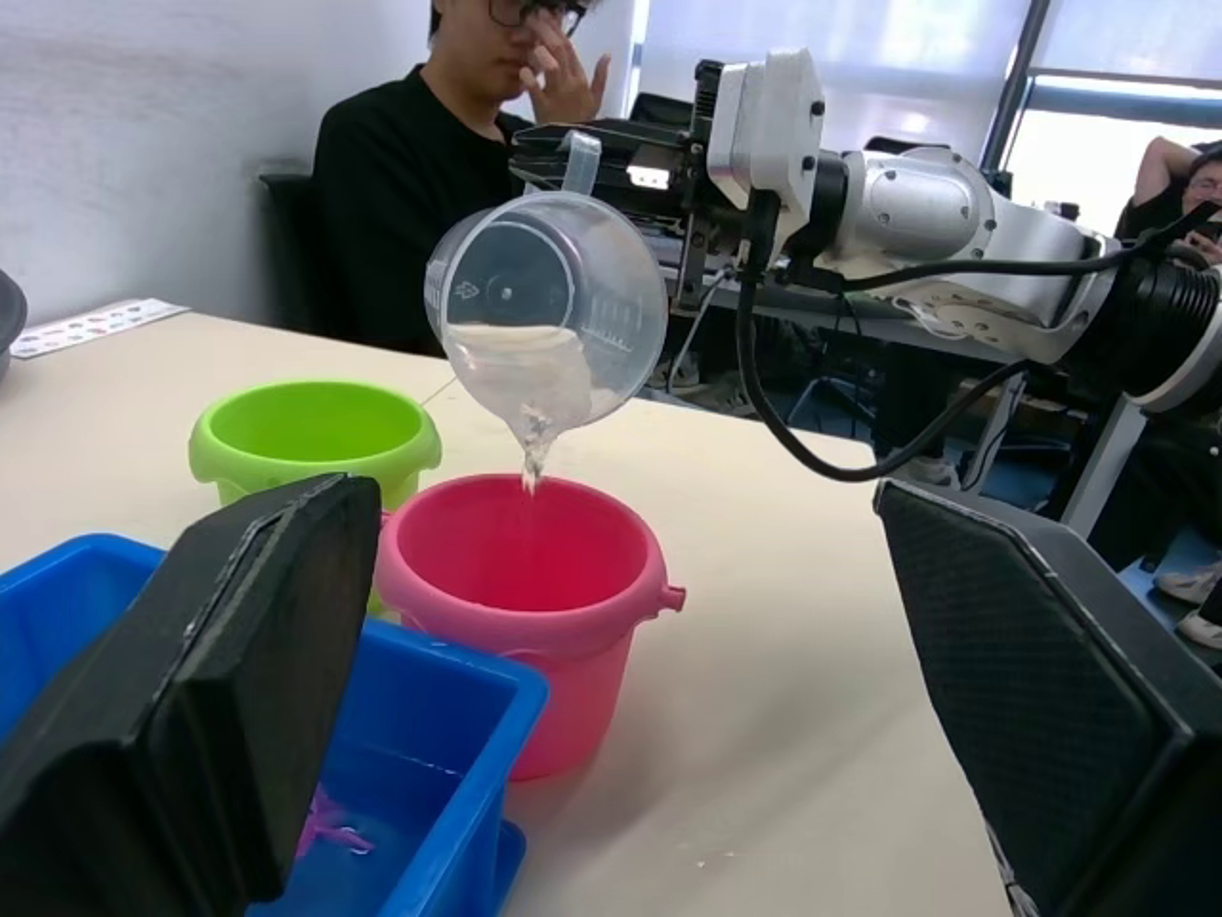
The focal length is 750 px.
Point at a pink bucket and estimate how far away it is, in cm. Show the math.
Position in the image: (545, 581)
Endpoints: (456, 482), (615, 700)
Apparent size = √((615 − 456)² + (700 − 482)²) = 270 px
True size ≈ 12.2 cm
Distance = focal length × true size / apparent size = 750 × 12.2 / 270 = 33.9 cm
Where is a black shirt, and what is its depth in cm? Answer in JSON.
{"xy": [405, 170], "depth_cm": 94.0}
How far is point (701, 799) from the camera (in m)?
0.325
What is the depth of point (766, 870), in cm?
29.6
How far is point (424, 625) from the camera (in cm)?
27.3
